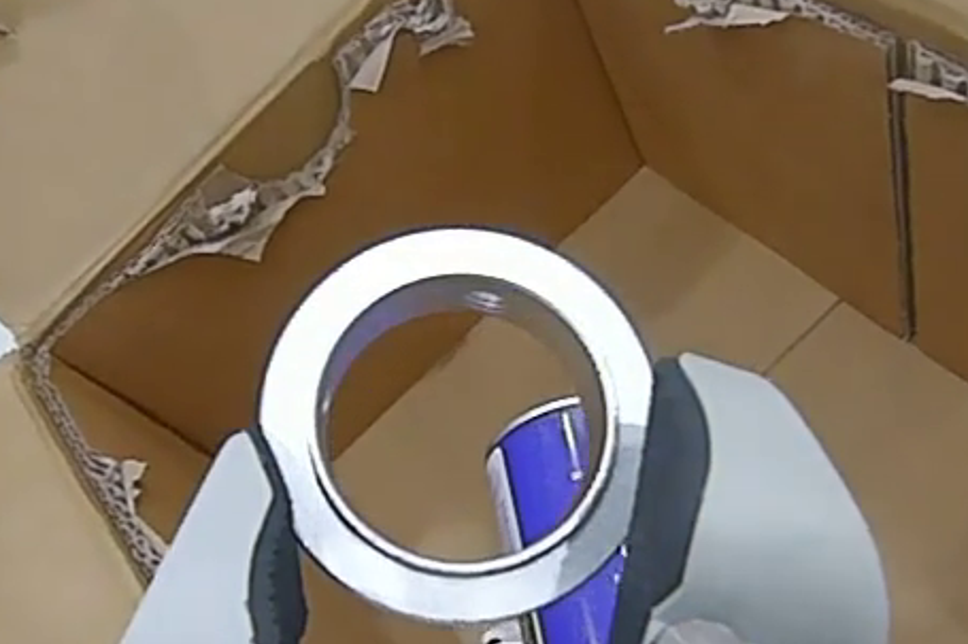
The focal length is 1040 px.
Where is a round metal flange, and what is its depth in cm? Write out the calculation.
Location: (430, 273)
Edges: (417, 618), (485, 230)
Apparent span = √((485 - 417)² + (618 - 230)²) = 394 px
Actual span ≈ 5.0 cm
Distance = focal length × actual span / apparent span = 1040 × 5.0 / 394 = 13.2 cm
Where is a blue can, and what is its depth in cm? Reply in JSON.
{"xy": [535, 466], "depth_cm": 35.2}
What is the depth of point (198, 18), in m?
0.339
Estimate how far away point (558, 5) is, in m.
0.380
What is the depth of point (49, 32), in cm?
33.6
